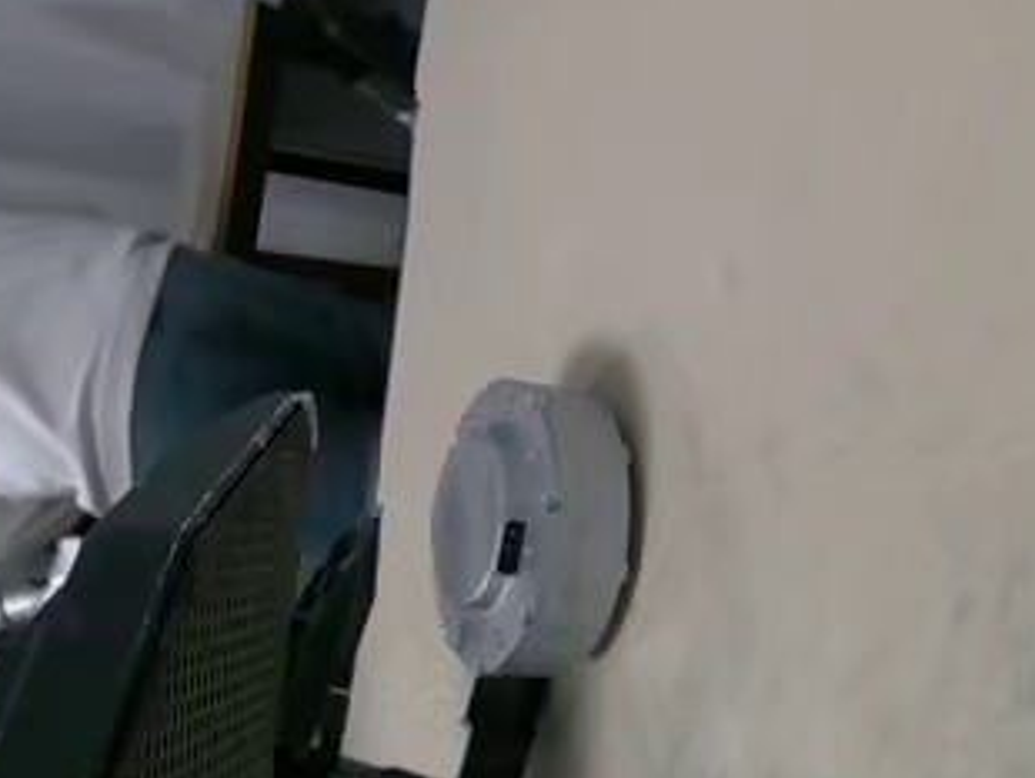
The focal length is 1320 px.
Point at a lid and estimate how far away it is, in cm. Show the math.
Position in the image: (532, 519)
Edges: (535, 385), (535, 676)
Size in the image = 676 - 385 = 291 px
True size ≈ 8.3 cm
Distance = focal length × true size / size in the image = 1320 × 8.3 / 291 = 37.6 cm
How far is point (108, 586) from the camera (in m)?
0.075
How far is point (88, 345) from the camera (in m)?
1.221
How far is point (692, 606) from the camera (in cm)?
33.0
